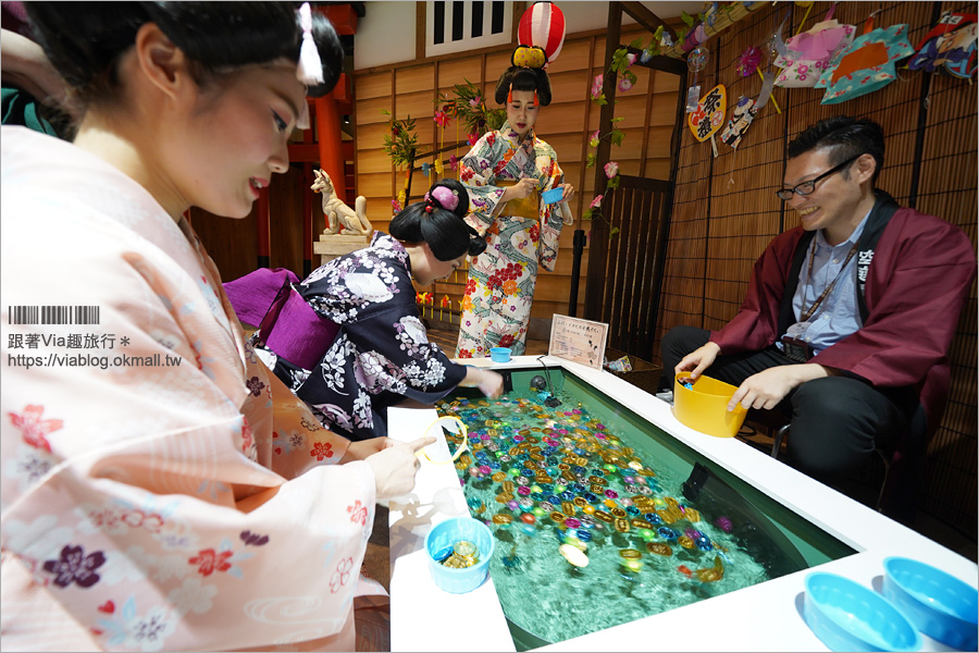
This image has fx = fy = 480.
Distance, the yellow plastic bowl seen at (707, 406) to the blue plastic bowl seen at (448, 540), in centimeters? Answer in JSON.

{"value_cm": 50.1}

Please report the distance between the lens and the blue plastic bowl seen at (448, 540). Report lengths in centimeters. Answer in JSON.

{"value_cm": 58.5}

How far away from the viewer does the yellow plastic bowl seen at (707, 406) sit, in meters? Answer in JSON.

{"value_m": 0.822}

